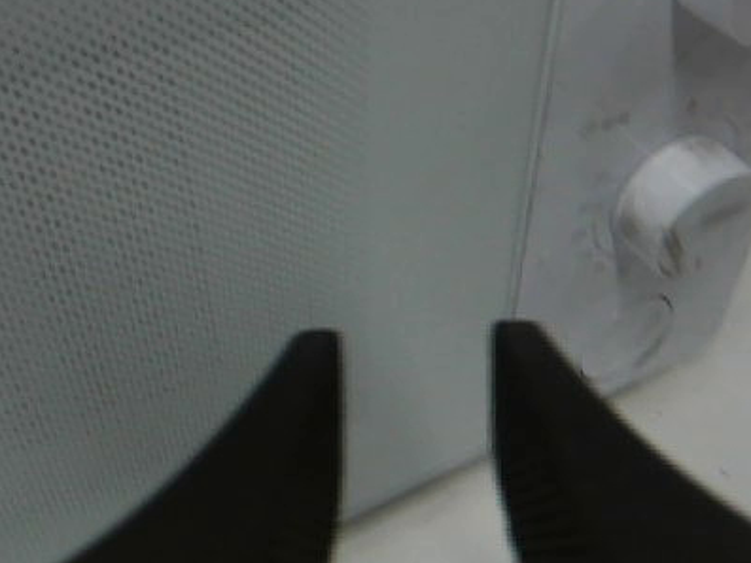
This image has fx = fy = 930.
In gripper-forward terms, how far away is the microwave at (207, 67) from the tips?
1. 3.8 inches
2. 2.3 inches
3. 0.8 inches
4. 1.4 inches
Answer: 2
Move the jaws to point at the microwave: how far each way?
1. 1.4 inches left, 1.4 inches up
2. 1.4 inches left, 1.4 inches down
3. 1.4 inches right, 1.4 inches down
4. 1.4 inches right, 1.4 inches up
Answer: 1
